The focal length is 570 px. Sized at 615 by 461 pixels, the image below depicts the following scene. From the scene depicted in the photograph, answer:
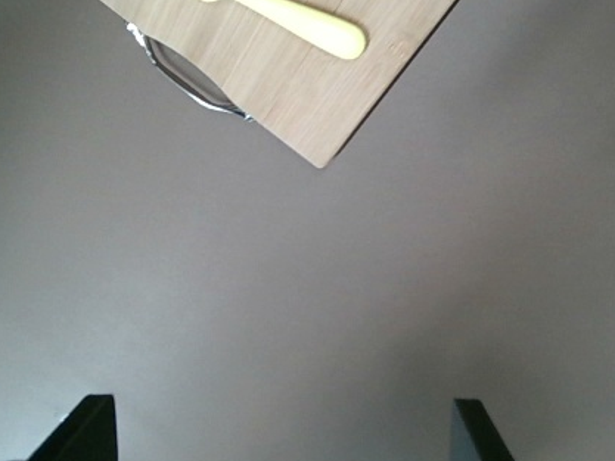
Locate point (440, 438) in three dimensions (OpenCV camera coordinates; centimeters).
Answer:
(11.8, 18.4, 51.1)

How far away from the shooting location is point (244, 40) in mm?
378

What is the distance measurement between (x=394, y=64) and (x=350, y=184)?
0.330 ft

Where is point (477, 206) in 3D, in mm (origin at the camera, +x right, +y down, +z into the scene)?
(118, -17, 394)

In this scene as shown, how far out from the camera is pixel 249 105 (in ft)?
1.318

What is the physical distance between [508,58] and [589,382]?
10.09 inches

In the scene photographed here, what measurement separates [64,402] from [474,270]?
523mm

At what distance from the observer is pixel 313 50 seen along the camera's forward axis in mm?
365

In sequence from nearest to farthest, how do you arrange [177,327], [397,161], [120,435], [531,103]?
[531,103] < [397,161] < [177,327] < [120,435]

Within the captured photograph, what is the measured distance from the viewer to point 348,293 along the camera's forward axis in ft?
1.538

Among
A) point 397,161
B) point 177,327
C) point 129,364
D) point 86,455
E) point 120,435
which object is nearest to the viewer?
point 86,455

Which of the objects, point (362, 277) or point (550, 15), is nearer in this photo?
point (550, 15)

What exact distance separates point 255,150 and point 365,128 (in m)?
0.088

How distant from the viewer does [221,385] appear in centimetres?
57.7

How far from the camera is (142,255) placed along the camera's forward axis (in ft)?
1.727

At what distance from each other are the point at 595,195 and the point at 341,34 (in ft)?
0.634

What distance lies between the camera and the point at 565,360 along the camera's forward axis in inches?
16.88

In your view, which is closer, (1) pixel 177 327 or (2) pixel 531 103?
(2) pixel 531 103

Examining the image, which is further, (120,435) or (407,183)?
(120,435)

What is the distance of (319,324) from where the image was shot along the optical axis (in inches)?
19.50

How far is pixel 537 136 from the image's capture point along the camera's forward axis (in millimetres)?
357

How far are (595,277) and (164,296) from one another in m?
0.368

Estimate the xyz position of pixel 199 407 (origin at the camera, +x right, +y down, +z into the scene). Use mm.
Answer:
(-112, 184, 608)
